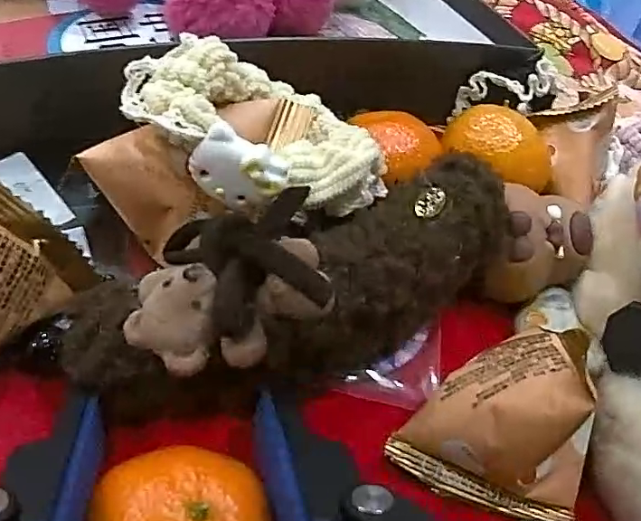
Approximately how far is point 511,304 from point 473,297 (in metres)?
0.015

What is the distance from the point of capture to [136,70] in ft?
0.400

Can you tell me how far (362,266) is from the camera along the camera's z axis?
121 millimetres

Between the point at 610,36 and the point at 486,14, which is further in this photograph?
the point at 610,36

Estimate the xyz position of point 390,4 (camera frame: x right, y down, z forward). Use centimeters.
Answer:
(4.4, -13.8, 28.4)

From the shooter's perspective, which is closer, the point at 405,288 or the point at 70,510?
the point at 70,510

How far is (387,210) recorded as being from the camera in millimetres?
133

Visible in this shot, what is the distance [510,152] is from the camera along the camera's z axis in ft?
0.553

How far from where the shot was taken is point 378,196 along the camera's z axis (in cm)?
13.8

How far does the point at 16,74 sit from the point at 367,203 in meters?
0.103

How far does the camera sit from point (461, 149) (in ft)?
0.558

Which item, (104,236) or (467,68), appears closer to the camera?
(104,236)

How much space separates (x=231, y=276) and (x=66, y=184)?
0.078 m

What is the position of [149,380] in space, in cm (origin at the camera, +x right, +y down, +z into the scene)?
(-3.3, 2.4, 10.5)

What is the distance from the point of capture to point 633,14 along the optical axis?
0.363 metres

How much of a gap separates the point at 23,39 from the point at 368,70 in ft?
0.466

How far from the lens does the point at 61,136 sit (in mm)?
156

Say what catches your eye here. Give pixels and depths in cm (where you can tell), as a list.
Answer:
- black box (14, 99): 13.9 cm
- brown plush (331, 270)
